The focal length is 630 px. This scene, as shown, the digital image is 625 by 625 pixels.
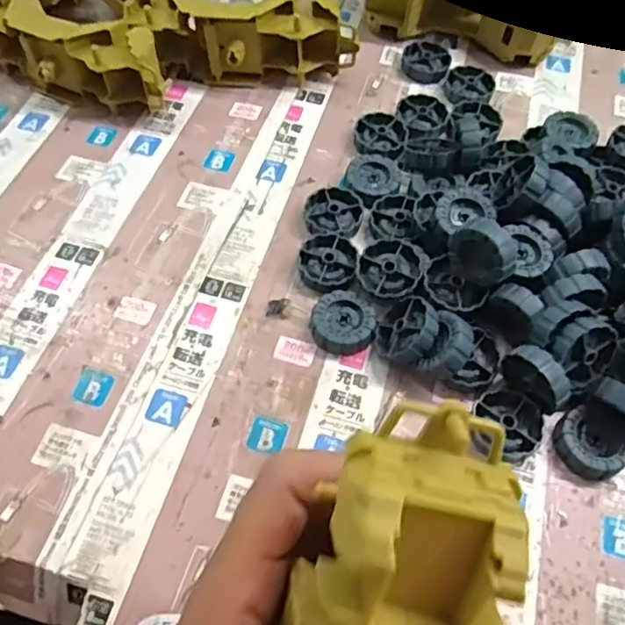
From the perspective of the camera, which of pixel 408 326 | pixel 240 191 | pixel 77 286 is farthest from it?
pixel 240 191

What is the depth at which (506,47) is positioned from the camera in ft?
1.672

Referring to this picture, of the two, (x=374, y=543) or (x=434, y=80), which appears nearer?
(x=374, y=543)

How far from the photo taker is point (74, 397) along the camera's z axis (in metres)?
0.357

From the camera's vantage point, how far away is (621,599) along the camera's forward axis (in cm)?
30.8

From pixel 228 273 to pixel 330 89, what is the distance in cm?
19.3

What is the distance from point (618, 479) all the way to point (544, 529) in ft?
0.174

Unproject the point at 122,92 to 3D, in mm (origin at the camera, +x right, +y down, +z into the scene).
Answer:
(-142, -164, 470)

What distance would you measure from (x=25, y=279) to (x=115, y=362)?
93 mm

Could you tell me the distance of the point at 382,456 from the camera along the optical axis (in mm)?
178

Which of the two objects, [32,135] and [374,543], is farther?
[32,135]

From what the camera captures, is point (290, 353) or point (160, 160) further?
point (160, 160)

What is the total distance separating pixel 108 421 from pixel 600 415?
27.1 centimetres

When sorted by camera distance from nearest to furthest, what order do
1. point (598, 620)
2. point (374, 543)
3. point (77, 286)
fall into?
1. point (374, 543)
2. point (598, 620)
3. point (77, 286)

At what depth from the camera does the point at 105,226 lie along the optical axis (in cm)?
42.7

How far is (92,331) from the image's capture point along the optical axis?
38.1cm

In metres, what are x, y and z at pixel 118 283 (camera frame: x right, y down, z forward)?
(-0.124, -0.019, 0.401)

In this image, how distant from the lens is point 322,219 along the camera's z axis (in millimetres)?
418

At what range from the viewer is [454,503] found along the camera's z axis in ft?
0.561

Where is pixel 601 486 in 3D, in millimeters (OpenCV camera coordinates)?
(156, 94, 339)

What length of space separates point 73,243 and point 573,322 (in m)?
0.314

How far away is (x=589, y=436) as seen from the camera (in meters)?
0.344

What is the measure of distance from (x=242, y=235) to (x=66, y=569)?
0.223 metres
